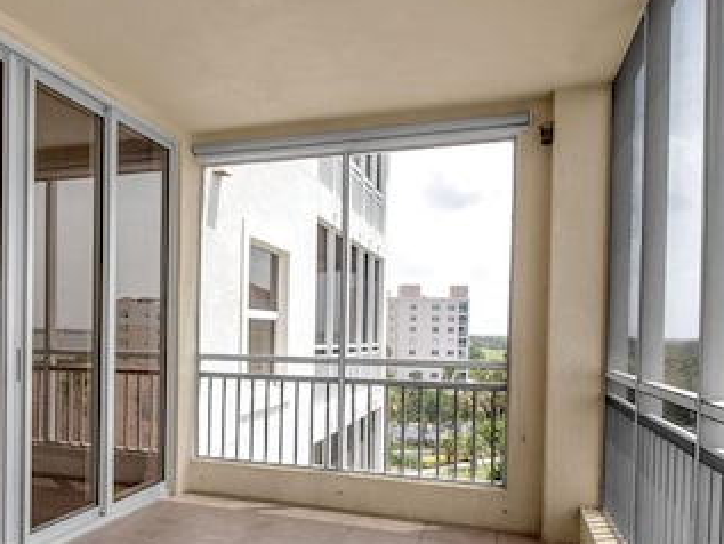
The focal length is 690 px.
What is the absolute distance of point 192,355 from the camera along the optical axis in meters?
4.73

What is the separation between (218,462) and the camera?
4.58m

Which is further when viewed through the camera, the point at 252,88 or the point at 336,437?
the point at 336,437

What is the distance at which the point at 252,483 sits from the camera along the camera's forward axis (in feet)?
14.8

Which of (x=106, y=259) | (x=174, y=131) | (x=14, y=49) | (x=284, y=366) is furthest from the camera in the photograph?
(x=284, y=366)

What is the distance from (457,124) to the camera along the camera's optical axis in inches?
172

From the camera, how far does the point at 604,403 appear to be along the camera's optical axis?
397cm

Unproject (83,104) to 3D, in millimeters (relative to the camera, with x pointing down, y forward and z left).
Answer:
(-907, 3576, 1498)

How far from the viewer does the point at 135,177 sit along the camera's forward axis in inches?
163

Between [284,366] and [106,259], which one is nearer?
[106,259]

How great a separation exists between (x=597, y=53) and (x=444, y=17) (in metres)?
0.89

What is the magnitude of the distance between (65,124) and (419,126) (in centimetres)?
210

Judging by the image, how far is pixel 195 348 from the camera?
4.76 m

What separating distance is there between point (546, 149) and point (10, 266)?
305 centimetres

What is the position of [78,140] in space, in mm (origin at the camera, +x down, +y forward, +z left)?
(-713, 3553, 1521)

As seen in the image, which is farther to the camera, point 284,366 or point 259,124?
point 284,366

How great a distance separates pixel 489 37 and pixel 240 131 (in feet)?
6.16

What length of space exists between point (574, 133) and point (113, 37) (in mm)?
2473

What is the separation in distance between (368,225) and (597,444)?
1.92 metres

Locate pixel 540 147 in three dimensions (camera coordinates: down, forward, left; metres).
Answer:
(-0.69, 4.36, -0.97)

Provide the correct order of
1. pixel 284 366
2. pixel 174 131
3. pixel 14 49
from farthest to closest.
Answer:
pixel 284 366 → pixel 174 131 → pixel 14 49

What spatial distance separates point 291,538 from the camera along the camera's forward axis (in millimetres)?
3659

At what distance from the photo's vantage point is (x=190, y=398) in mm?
4663
